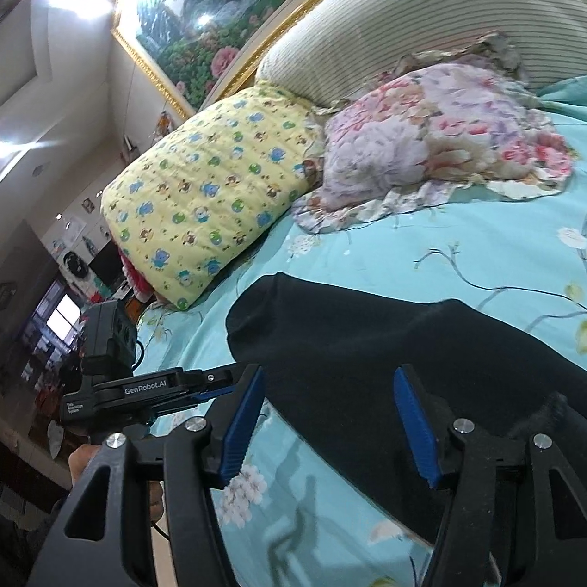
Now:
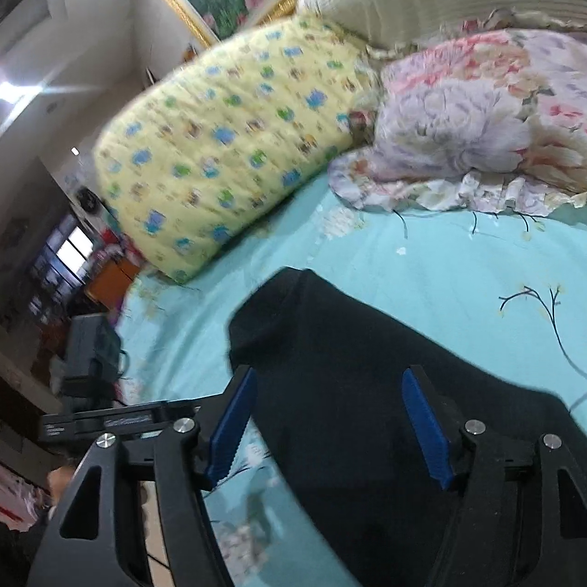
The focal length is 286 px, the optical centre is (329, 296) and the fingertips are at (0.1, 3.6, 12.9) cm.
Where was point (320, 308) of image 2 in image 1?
[292, 293]
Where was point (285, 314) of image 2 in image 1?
[267, 304]
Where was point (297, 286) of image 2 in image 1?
[273, 284]
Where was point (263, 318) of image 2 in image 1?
[251, 308]
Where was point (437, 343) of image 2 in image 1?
[370, 295]
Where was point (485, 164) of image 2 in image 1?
[401, 180]
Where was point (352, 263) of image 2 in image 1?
[313, 268]
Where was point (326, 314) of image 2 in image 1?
[295, 296]
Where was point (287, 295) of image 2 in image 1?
[267, 291]
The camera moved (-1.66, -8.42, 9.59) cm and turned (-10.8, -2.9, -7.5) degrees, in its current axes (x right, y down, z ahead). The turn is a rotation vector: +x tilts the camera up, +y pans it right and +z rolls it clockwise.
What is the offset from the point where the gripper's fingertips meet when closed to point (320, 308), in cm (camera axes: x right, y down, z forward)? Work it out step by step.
In image 1: (292, 293)
Lens distortion: small
Corrected for the turn = (292, 293) rotated by (10.8, 2.9, 7.5) degrees = (310, 235)
Parallax in y = 235 - 308 = -73 px
Pixels from centre = 235 - 296 = -61 px
Depth = (focal length * move down - pixels from centre * move ahead) / parallax = (286 * (-8.42) - (-61) * 9.59) / (-73) = (-2408.12 - (-584.99)) / (-73) = -1823.13 / (-73) = 25.0 cm
Right of the camera = (x - centre x) * depth / focal length = (320 - 329) * 25.0 / 286 = -0.8 cm
Down from the camera = (y - centre y) * depth / focal length = (308 - 296) * 25.0 / 286 = 1.0 cm
Offset = (right, down, depth) - fingertips = (-0.8, 1.0, 25.0) - (0.1, 3.6, 12.9) = (-0.9, -2.6, 12.1) cm
Would closing now pinch that exact spot? no
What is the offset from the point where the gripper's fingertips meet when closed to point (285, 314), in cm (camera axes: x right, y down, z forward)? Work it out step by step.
In image 1: (267, 304)
Lens distortion: small
Corrected for the turn = (267, 304) rotated by (10.8, 2.9, 7.5) degrees = (284, 243)
Parallax in y = 243 - 314 = -71 px
Pixels from centre = 243 - 296 = -53 px
Depth = (focal length * move down - pixels from centre * move ahead) / parallax = (286 * (-8.42) - (-53) * 9.59) / (-71) = (-2408.12 - (-508.27)) / (-71) = -1899.85 / (-71) = 26.8 cm
Right of the camera = (x - centre x) * depth / focal length = (285 - 329) * 26.8 / 286 = -4.1 cm
Down from the camera = (y - centre y) * depth / focal length = (314 - 296) * 26.8 / 286 = 1.7 cm
Offset = (right, down, depth) - fingertips = (-4.1, 1.7, 26.8) - (0.1, 3.6, 12.9) = (-4.2, -1.9, 13.9) cm
Would closing now pinch that exact spot? no
